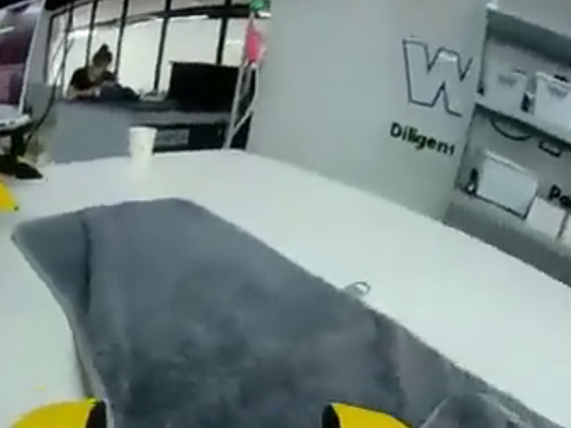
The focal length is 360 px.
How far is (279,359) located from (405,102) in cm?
256.1

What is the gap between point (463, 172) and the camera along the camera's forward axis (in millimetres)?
2347

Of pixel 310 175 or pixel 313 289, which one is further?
pixel 310 175

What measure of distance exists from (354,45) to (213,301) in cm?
267.2

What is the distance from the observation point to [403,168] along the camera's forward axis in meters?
2.591

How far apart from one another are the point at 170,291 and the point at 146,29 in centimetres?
498.1

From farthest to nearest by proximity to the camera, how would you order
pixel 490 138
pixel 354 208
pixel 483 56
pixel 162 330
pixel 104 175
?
pixel 490 138
pixel 483 56
pixel 354 208
pixel 104 175
pixel 162 330

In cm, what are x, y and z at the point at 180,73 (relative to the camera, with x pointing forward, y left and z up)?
(390.0, 115.3, 167.9)

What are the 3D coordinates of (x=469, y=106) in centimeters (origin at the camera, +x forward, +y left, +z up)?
(173.0, -103.4, 58.9)

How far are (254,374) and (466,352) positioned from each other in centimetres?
28.0

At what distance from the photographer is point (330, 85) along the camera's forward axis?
2708 mm

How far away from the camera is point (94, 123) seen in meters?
2.297

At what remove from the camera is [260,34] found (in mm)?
2746

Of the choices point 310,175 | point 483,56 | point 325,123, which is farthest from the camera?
point 325,123

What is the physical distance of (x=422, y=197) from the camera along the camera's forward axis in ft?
8.339

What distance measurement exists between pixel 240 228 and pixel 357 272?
20.1cm

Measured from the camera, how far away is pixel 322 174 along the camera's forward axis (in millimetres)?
2878

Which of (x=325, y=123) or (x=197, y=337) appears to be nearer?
(x=197, y=337)

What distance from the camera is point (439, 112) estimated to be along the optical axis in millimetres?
2388

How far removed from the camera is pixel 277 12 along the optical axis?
267.8cm

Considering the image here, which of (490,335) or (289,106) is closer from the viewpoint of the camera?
(490,335)

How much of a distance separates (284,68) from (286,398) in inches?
113.14

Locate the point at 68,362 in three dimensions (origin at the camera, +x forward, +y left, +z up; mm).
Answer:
(233, 170, -120)
